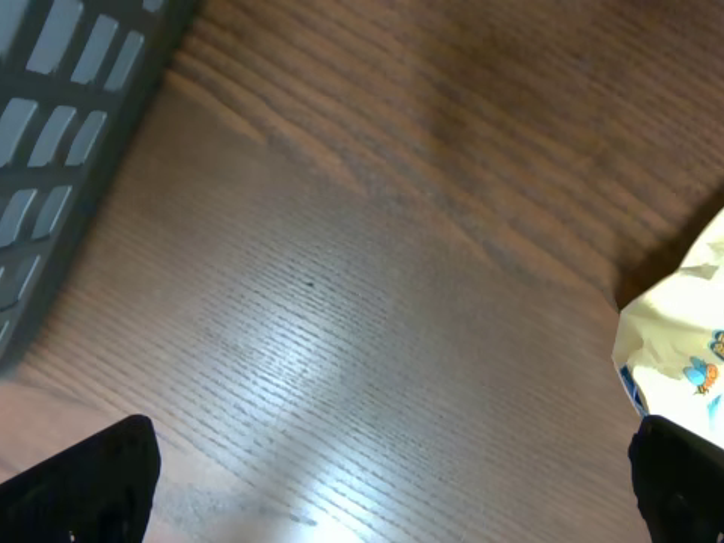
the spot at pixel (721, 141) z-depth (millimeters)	227
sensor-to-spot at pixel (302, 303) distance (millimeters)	266
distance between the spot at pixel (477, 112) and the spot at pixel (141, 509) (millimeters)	215
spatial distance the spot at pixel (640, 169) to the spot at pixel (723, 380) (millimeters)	105
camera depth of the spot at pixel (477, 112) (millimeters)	239
